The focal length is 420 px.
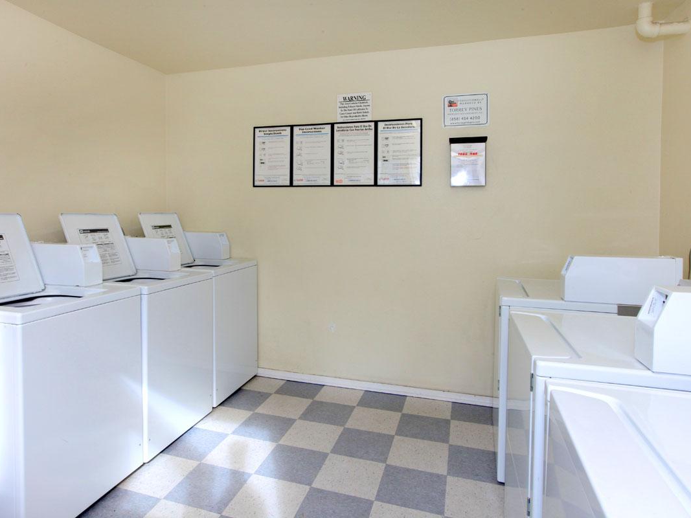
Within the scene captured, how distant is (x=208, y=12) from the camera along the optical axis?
2.28 metres

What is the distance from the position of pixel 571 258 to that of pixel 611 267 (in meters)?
0.15

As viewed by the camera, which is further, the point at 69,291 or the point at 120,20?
the point at 120,20

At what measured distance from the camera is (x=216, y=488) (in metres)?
1.91

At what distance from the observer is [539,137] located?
2655 millimetres

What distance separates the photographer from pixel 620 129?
8.33 ft

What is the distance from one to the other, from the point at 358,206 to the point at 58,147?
1.87 m

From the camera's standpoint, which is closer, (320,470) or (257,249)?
(320,470)

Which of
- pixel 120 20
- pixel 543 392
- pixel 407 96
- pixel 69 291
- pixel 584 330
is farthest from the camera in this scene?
pixel 407 96

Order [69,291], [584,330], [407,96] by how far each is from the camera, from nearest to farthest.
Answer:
[584,330] → [69,291] → [407,96]

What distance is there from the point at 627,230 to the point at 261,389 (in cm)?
258

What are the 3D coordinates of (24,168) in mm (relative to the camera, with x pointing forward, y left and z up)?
(2207, 1730, 490)

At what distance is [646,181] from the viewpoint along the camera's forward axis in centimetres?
252

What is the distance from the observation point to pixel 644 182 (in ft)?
8.28

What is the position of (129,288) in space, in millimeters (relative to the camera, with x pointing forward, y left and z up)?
(1952, 1019, -139)

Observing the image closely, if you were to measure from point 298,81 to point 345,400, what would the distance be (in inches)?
89.7

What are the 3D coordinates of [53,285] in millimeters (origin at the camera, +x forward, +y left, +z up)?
(2002, 1423, -131)

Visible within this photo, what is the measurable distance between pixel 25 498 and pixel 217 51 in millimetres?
2659

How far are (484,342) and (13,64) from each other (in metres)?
3.15

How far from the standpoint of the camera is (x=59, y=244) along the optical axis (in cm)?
201

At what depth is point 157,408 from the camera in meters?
2.13

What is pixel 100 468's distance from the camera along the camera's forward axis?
178cm

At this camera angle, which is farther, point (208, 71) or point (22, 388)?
point (208, 71)
